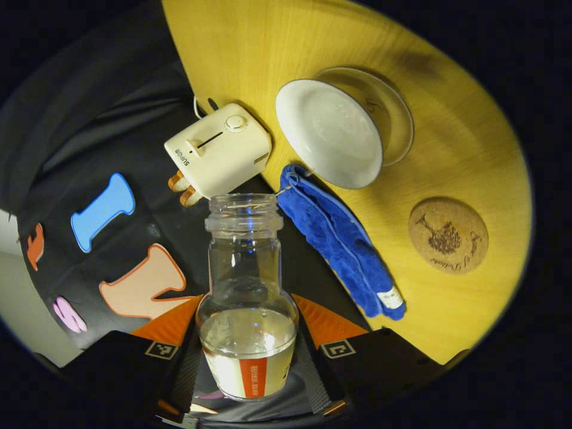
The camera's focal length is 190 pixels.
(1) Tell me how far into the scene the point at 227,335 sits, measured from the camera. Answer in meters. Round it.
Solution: 0.07
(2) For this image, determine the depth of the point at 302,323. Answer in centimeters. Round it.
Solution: 9
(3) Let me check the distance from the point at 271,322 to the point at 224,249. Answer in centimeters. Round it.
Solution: 5
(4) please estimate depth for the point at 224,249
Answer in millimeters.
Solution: 83
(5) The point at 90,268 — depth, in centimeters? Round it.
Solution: 32
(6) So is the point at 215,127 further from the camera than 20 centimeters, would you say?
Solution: Yes.
